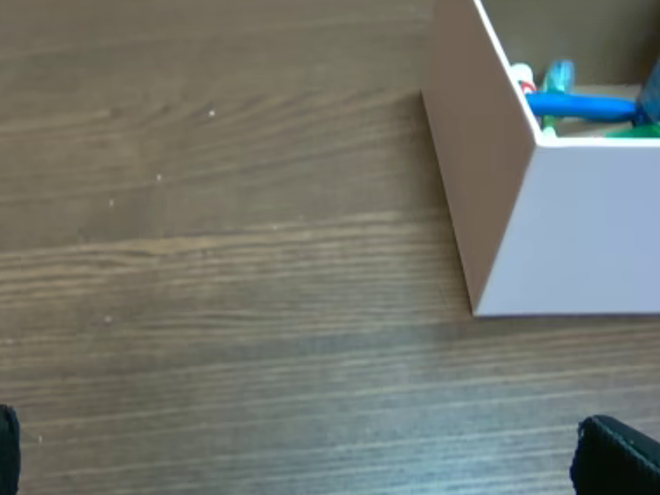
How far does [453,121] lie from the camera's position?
298 millimetres

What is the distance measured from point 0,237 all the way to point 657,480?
1.010 ft

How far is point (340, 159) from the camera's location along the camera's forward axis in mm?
336

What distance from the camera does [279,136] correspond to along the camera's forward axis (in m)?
0.349

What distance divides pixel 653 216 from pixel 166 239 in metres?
0.220

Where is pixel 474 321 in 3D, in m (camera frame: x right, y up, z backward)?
(0.066, -0.034, -0.264)

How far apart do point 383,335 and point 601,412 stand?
0.305 ft

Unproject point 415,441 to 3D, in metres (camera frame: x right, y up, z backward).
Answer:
(0.033, -0.076, -0.226)

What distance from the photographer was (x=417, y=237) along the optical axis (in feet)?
0.972

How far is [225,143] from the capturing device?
345mm

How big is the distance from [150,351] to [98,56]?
0.863ft

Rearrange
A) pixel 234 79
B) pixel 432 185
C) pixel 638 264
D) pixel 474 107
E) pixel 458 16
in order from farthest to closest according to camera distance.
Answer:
pixel 234 79
pixel 432 185
pixel 458 16
pixel 474 107
pixel 638 264

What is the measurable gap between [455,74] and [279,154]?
110 mm

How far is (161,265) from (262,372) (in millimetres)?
80

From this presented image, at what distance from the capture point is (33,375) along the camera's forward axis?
0.240 metres

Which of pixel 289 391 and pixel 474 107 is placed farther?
pixel 474 107

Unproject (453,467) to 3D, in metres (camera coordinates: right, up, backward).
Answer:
(0.047, -0.084, -0.220)

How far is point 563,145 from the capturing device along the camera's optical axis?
0.185 metres

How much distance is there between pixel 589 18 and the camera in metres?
0.345

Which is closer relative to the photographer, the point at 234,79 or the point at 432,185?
the point at 432,185

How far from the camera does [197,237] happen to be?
29.4 cm

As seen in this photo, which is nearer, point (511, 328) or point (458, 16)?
point (511, 328)

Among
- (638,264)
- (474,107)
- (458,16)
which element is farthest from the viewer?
(458,16)
